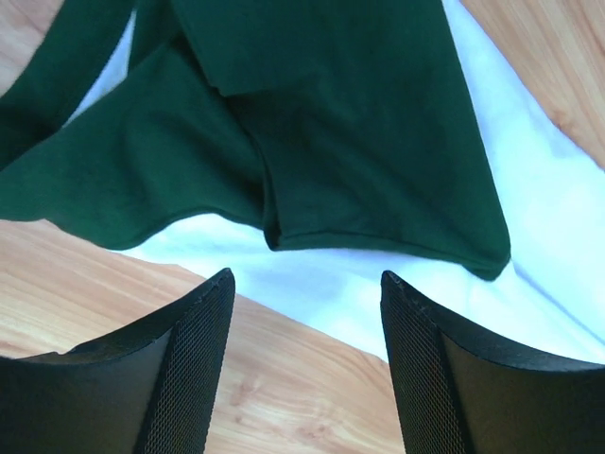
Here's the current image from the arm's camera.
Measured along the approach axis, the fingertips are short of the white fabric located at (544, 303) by 6.6 cm.
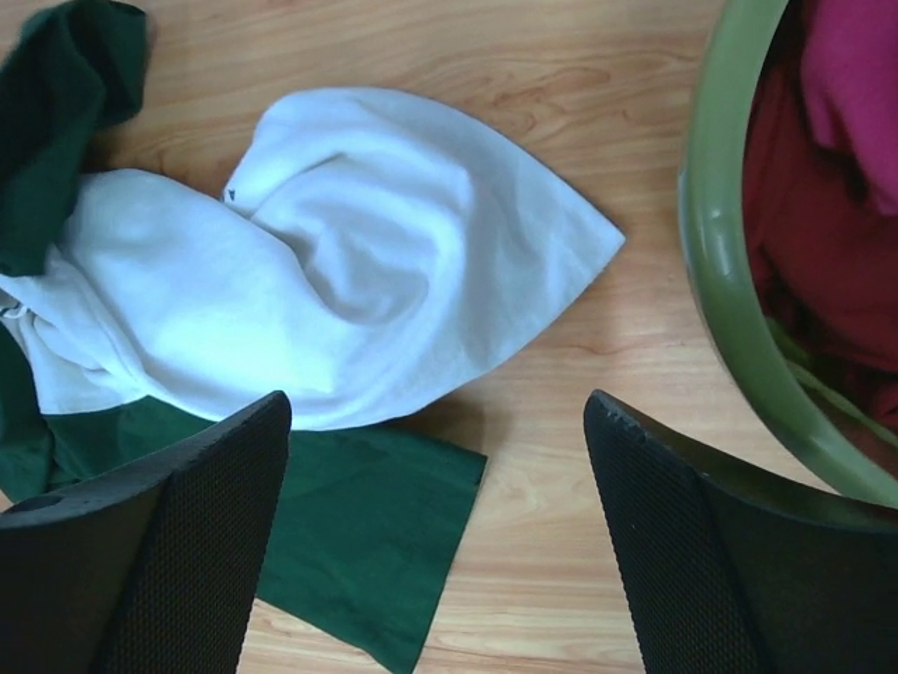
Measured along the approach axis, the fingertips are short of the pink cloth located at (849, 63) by 6.3 cm.
